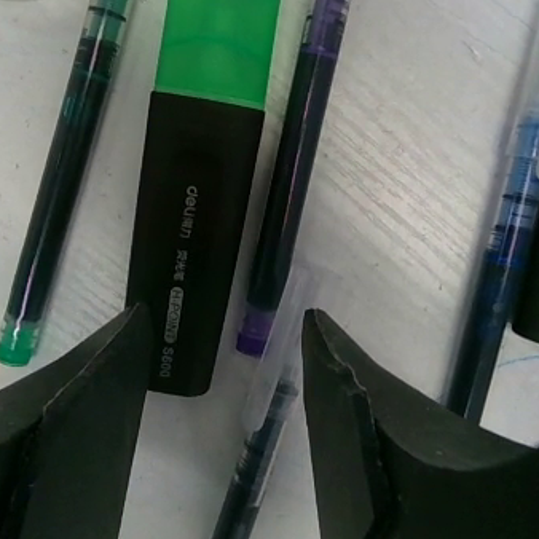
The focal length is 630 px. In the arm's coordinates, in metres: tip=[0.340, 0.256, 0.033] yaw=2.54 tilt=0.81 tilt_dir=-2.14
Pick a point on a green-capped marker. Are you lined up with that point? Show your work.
Green-capped marker: at (204, 216)
Spot straight below the gripper: (226, 320)
Gap right in the image ≈ -0.005 m
Gap up in the image ≈ 0.026 m
Image right, in the arm's axes = (cos(yaw), sin(yaw)) = (cos(2.54), sin(2.54)) = (-0.824, 0.566)
Image up, in the arm's axes = (-sin(yaw), cos(yaw)) = (-0.566, -0.824)
Move = gap right * image right + gap up * image up = -0.005 * (-0.824, 0.566) + 0.026 * (-0.566, -0.824) = (-0.011, -0.024) m
New position = tip + move = (0.340, 0.256) + (-0.011, -0.024) = (0.329, 0.232) m
Length of the move = sqrt((-0.011)^2 + (-0.024)^2) = 0.026 m
Lined up (within 0.02 m)? 0.026 >= 0.02, so no
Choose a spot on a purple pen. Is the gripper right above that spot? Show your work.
Purple pen: at (302, 134)
Spot straight below the gripper: (226, 320)
Gap right in the image ≈ 0.019 m
Gap up in the image ≈ 0.045 m
Image right, in the arm's axes = (cos(yaw), sin(yaw)) = (cos(2.54), sin(2.54)) = (-0.824, 0.566)
Image up, in the arm's axes = (-sin(yaw), cos(yaw)) = (-0.566, -0.824)
Move = gap right * image right + gap up * image up = 0.019 * (-0.824, 0.566) + 0.045 * (-0.566, -0.824) = (-0.041, -0.026) m
New position = tip + move = (0.340, 0.256) + (-0.041, -0.026) = (0.299, 0.230) m
Length of the move = sqrt((-0.041)^2 + (-0.026)^2) = 0.049 m
Lined up (within 0.02 m)? 0.049 >= 0.02, so no
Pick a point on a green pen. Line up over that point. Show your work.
Green pen: at (62, 168)
Spot straight below the gripper: (226, 320)
Gap right in the image ≈ -0.041 m
Gap up in the image ≈ 0.037 m
Image right, in the arm's axes = (cos(yaw), sin(yaw)) = (cos(2.54), sin(2.54)) = (-0.824, 0.566)
Image up, in the arm's axes = (-sin(yaw), cos(yaw)) = (-0.566, -0.824)
Move = gap right * image right + gap up * image up = -0.041 * (-0.824, 0.566) + 0.037 * (-0.566, -0.824) = (0.013, -0.054) m
New position = tip + move = (0.340, 0.256) + (0.013, -0.054) = (0.353, 0.202) m
Length of the move = sqrt(0.013^2 + (-0.054)^2) = 0.056 m
Already lined up (within 0.02 m)? 0.056 >= 0.02, so no
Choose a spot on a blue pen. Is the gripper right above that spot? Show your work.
Blue pen: at (514, 230)
Spot straight below the gripper: (226, 320)
Gap right in the image ≈ 0.070 m
Gap up in the image ≈ 0.022 m
Image right, in the arm's axes = (cos(yaw), sin(yaw)) = (cos(2.54), sin(2.54)) = (-0.824, 0.566)
Image up, in the arm's axes = (-sin(yaw), cos(yaw)) = (-0.566, -0.824)
Move = gap right * image right + gap up * image up = 0.070 * (-0.824, 0.566) + 0.022 * (-0.566, -0.824) = (-0.070, 0.021) m
New position = tip + move = (0.340, 0.256) + (-0.070, 0.021) = (0.270, 0.277) m
Length of the move = sqrt((-0.070)^2 + 0.021^2) = 0.073 m
Lined up (within 0.02 m)? 0.073 >= 0.02, so no
